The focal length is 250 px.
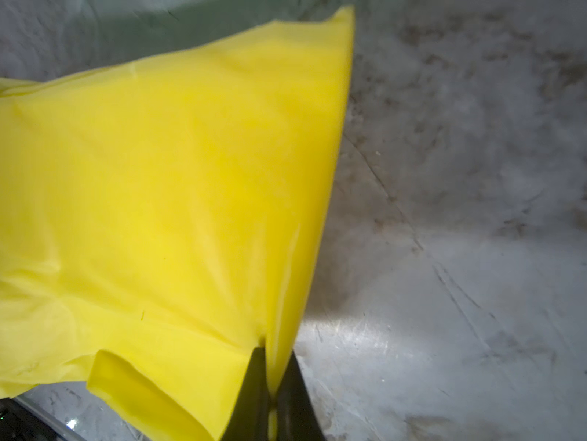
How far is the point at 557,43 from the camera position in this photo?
11.9 centimetres

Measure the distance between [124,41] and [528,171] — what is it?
0.285 metres

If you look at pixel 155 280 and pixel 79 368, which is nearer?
pixel 155 280

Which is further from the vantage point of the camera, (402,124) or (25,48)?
(25,48)

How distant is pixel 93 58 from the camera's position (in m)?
0.206

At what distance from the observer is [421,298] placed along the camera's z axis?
0.497 feet

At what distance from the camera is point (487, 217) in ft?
0.447

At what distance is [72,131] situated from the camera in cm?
11.6

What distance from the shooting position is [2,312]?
0.141 m

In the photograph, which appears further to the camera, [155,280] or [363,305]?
[363,305]

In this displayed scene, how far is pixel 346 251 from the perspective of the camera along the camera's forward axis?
16.1 centimetres

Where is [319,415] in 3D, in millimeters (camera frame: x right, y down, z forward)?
(18, 134, 185)

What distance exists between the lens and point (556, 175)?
126 millimetres

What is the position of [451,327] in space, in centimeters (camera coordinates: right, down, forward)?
(9.0, 5.7, 14.9)

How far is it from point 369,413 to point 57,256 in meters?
0.219

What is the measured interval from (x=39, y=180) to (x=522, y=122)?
0.818 ft

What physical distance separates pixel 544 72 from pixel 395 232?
9.3 cm
